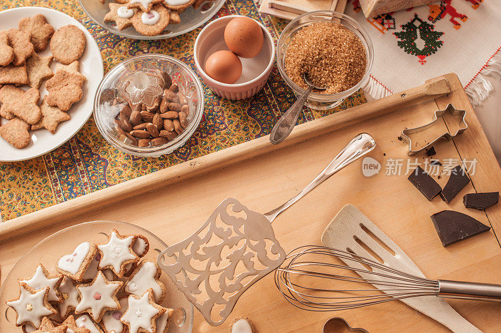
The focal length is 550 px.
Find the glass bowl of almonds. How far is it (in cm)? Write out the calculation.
Position in the image: (149, 105)
Opposite edges: (96, 124), (201, 87)
Apparent size = sqrt((201 - 96)**2 + (124 - 87)**2) = 111 px
Physical size ~ 12.9 cm
Depth = focal length * physical size / apparent size = 550 * 12.9 / 111 = 63.9 cm
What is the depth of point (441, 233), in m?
0.610
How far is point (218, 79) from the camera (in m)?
0.634
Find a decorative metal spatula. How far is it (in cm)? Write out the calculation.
Position in the image: (238, 246)
Opposite edges: (181, 291), (369, 135)
Apparent size = sqrt((369 - 181)**2 + (291 - 135)**2) = 244 px
Physical size ~ 25.0 cm
Depth = focal length * physical size / apparent size = 550 * 25.0 / 244 = 56.4 cm
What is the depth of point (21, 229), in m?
0.606
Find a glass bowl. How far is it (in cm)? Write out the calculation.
Position in the image: (126, 74)
Opposite edges: (94, 117), (200, 84)
Apparent size = sqrt((200 - 94)**2 + (117 - 84)**2) = 111 px
Physical size ~ 13.2 cm
Depth = focal length * physical size / apparent size = 550 * 13.2 / 111 = 65.4 cm
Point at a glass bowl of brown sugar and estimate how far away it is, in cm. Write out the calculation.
Position in the image: (324, 57)
Opposite edges: (285, 27), (362, 84)
Apparent size = sqrt((362 - 285)**2 + (84 - 27)**2) = 96 px
Physical size ~ 11.0 cm
Depth = focal length * physical size / apparent size = 550 * 11.0 / 96 = 63.0 cm
